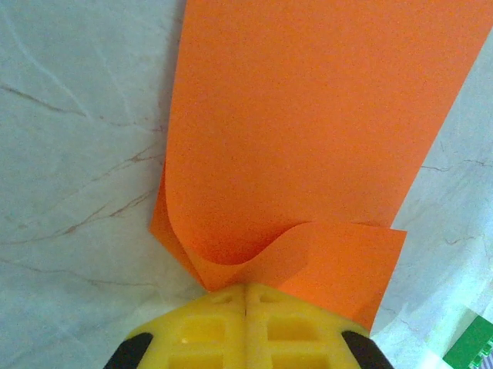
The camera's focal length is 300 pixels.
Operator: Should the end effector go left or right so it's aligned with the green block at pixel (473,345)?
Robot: right
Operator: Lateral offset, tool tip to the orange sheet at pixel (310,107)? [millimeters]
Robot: 16 mm right
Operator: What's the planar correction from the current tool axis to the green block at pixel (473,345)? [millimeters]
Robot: 242 mm right; 217 mm down
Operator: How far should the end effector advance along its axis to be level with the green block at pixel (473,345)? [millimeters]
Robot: 140 mm
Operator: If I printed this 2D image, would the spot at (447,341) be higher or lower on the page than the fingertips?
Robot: lower
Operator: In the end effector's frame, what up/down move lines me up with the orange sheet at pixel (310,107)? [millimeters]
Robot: 57 mm up
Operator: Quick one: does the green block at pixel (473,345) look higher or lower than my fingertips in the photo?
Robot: lower
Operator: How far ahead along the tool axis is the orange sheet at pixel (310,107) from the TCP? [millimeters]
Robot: 9 mm
